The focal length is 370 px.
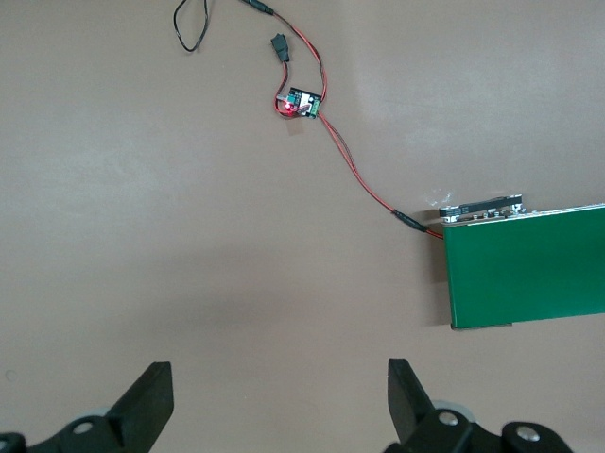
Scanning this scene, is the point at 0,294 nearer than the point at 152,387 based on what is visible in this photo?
No

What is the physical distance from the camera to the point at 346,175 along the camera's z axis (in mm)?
568

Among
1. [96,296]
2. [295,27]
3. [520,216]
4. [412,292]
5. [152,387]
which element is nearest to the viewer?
[152,387]

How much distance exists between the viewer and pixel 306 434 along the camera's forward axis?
2.097ft

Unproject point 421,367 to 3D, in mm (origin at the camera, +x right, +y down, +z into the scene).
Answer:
(192, 228, 606)

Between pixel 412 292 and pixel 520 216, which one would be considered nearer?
pixel 520 216

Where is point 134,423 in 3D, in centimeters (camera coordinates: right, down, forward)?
(-5.5, 6.3, 11.8)

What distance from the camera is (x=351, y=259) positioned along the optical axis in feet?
1.927

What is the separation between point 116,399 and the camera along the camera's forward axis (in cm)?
65.5

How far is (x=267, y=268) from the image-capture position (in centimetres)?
59.9

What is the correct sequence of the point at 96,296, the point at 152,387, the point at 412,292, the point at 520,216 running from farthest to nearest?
1. the point at 96,296
2. the point at 412,292
3. the point at 520,216
4. the point at 152,387

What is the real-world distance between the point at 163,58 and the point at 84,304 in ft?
1.420

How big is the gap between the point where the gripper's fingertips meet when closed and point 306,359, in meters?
0.480

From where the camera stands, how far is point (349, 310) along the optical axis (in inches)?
23.63

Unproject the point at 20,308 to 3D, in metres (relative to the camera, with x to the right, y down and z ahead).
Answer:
(-0.504, 0.137, 0.642)

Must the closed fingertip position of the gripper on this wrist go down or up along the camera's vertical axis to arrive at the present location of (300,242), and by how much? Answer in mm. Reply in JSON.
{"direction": "up", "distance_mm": 44}

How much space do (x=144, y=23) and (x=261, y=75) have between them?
196 mm

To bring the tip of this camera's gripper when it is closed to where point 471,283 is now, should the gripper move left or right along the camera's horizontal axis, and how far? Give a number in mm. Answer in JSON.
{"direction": "right", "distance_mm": 243}

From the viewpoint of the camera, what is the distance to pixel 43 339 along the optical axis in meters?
0.648

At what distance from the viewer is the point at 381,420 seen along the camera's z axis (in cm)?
62.5

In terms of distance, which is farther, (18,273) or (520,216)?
(18,273)

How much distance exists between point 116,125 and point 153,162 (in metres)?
0.082

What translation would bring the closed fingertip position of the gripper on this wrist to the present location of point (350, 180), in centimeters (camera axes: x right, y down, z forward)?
(8.0, -14.0, 40.5)

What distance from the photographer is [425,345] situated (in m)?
0.600

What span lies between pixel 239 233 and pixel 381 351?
305mm

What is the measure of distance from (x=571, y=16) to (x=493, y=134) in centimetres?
18.6

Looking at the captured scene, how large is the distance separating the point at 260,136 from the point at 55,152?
341 millimetres
